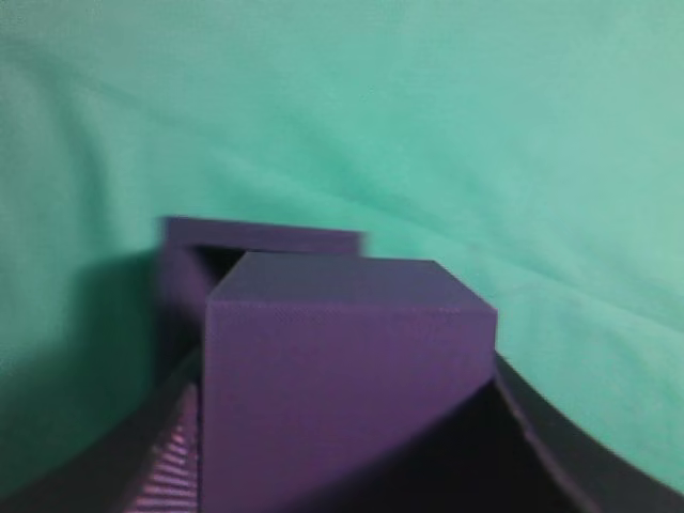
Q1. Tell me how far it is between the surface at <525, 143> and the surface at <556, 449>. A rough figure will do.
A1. 0.25 m.

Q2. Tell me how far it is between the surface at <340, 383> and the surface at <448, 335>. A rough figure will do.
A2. 0.02 m.

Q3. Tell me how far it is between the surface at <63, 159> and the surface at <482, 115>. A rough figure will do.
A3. 0.25 m.

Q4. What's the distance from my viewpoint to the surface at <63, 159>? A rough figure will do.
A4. 0.31 m.

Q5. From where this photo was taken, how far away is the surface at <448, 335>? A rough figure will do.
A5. 0.09 m.

